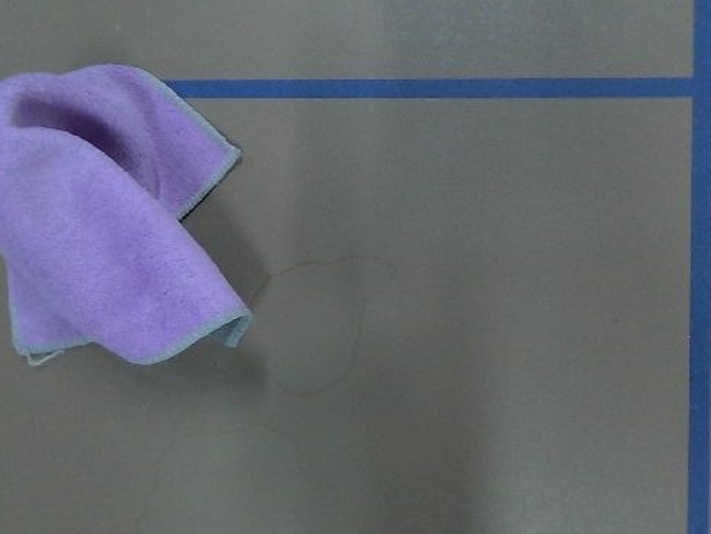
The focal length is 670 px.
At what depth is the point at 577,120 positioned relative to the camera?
13.02 inches

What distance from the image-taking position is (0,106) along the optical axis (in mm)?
278

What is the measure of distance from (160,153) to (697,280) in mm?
284

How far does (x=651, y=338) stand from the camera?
31.9 cm

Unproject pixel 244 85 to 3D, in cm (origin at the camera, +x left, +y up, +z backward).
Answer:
(6.0, 9.8, -36.3)

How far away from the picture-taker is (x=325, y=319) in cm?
34.9

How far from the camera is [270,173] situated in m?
0.36

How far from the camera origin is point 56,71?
384 millimetres

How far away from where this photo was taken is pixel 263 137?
1.181ft

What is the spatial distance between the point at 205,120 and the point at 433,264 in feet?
0.48

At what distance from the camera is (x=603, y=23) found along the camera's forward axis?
1.084 ft

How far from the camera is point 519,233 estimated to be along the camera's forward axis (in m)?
0.33

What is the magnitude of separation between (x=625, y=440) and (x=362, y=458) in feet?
0.43

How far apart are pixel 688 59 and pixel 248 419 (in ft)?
0.95

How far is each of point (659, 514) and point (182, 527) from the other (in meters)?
0.24

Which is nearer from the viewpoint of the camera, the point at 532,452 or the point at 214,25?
the point at 532,452

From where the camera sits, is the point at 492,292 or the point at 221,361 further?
the point at 221,361

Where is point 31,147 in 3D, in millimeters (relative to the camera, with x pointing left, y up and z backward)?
(133, 49, -283)

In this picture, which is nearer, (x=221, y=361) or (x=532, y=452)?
(x=532, y=452)

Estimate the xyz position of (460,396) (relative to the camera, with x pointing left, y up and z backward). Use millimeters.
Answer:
(-53, -65, -334)

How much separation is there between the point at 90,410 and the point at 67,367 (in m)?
0.03
